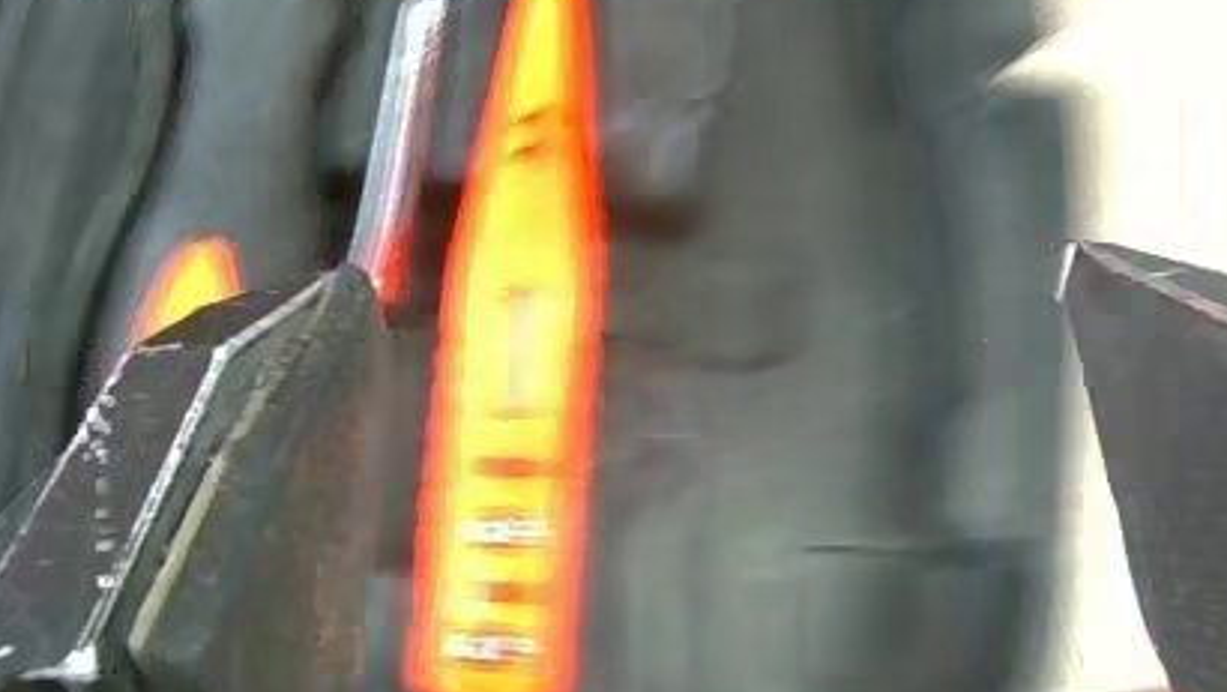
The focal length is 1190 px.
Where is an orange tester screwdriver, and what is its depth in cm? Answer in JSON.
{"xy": [522, 319], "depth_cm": 15.9}
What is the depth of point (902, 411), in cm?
16.8
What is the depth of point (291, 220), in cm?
15.7
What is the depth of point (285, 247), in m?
0.156
